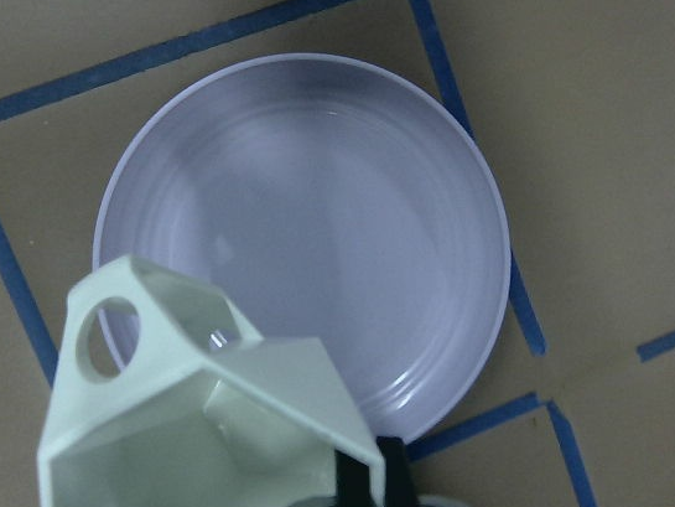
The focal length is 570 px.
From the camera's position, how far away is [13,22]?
0.268 metres

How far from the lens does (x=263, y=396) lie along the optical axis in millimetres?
148

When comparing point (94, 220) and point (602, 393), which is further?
point (602, 393)

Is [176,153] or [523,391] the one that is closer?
[176,153]

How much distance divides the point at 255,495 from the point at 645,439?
252 millimetres

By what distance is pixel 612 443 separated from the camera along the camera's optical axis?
330mm

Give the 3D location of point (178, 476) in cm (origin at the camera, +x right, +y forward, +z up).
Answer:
(-4.8, 17.1, -6.7)

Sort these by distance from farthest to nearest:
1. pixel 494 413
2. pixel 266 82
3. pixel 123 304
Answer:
pixel 494 413, pixel 266 82, pixel 123 304

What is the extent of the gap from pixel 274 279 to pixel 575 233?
16.7cm

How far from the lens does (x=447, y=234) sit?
296 mm

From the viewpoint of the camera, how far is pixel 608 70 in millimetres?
312

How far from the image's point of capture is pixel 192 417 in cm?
17.9

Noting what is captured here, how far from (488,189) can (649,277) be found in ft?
0.391

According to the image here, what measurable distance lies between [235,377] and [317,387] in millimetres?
30

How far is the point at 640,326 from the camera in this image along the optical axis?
32.6cm

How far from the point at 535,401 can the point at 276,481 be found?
185 millimetres

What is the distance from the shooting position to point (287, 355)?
0.617 ft

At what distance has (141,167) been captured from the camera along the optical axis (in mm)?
262

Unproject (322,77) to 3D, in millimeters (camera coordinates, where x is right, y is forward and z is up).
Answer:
(-7, 272, 83)

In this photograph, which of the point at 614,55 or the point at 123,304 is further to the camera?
the point at 614,55

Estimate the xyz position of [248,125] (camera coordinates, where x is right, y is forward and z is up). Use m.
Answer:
(-0.043, 0.278, 0.062)

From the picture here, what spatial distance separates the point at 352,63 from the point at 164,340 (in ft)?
0.549

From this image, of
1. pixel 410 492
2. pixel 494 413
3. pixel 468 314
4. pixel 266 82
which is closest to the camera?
pixel 410 492
